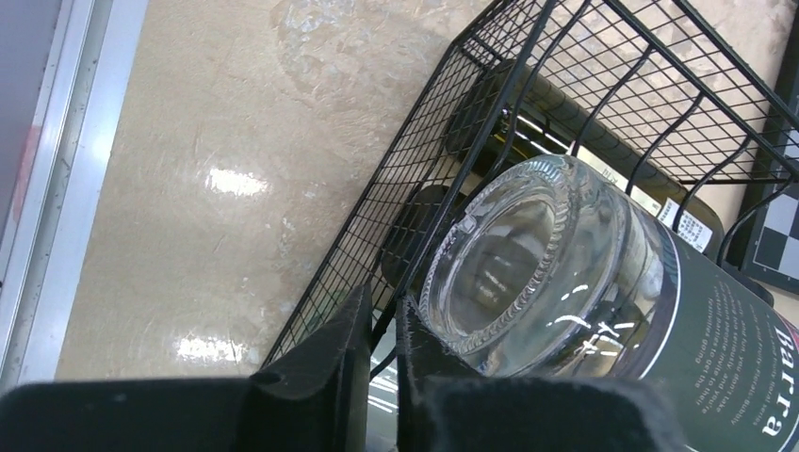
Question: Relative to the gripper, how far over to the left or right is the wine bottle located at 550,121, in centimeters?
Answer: That's 9.7 cm right.

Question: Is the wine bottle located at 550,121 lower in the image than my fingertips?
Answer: No.

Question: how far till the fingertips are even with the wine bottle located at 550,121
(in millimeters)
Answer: 133 mm ahead.

